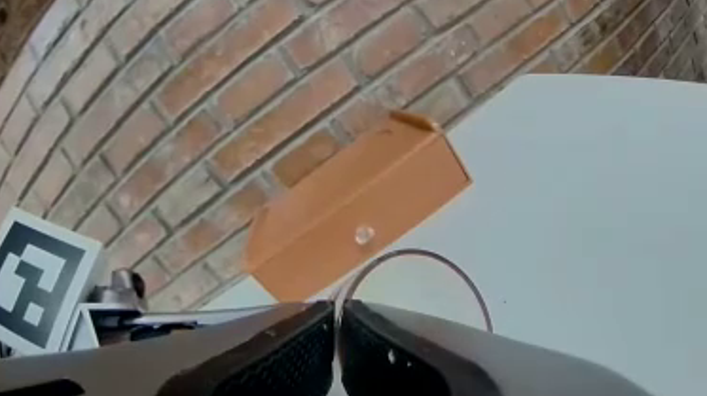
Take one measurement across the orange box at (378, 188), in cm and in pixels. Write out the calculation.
Actual size ≈ 23.7 cm
Endpoints: (256, 279), (445, 139)
Size in pixels = √((445 - 256)² + (279 - 139)²) = 235 px
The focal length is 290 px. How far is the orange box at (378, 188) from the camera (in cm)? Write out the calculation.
Distance from the camera = focal length × actual size / size in pixels = 290 × 23.7 / 235 = 29.2 cm
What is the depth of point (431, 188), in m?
0.274
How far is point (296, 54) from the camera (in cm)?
36.4
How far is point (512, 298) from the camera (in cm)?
15.8
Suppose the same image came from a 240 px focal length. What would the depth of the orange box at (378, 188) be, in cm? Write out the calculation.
Distance from the camera = focal length × actual size / size in pixels = 240 × 23.7 / 235 = 24.2 cm
